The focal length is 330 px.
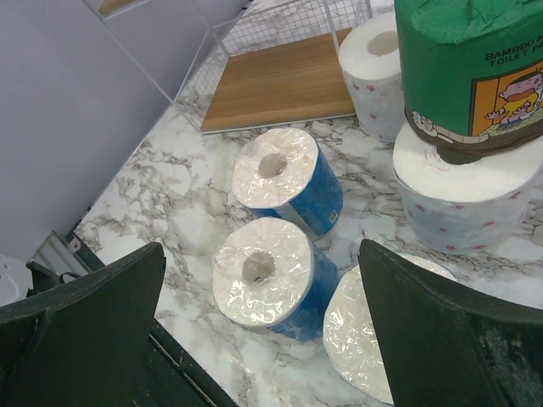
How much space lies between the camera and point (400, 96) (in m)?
0.37

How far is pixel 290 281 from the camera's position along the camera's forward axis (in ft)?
0.98

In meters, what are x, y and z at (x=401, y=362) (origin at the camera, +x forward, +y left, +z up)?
(0.100, -0.039, -0.047)

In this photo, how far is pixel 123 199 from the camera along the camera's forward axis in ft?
2.11

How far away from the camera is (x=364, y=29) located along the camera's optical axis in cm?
39.6

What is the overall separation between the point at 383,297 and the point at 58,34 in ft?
2.35

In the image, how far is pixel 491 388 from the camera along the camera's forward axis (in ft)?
0.20

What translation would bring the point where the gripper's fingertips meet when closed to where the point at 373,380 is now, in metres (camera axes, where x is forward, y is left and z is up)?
(0.087, -0.077, -0.105)

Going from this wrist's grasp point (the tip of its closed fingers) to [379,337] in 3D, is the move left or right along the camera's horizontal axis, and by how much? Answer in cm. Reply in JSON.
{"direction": "right", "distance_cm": 4.4}

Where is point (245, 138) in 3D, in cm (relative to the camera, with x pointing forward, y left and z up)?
(57.2, 4.8, 11.4)

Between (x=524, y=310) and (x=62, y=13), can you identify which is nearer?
(x=524, y=310)

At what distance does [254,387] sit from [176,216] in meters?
0.30

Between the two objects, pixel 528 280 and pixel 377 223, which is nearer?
pixel 528 280

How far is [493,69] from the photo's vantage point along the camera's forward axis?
0.20 m

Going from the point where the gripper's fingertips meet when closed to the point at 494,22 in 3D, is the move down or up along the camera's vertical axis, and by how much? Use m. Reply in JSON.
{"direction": "up", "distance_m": 0.119}

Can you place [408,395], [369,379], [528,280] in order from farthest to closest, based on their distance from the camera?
1. [528,280]
2. [369,379]
3. [408,395]

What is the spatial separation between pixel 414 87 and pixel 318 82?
12.23 inches

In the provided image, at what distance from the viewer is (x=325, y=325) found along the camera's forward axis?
270 millimetres

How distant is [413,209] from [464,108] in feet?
0.35

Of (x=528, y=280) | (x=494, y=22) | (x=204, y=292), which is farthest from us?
(x=204, y=292)

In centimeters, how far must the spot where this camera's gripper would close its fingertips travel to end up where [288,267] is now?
16.4

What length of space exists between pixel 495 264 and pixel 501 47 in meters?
0.22

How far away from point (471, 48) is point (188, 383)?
439 millimetres

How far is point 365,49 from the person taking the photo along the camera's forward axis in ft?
1.25

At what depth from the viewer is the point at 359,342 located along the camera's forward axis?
252mm

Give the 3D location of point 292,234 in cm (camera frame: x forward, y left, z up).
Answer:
(32.3, -1.8, -2.8)

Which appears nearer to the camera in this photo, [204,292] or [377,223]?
[377,223]
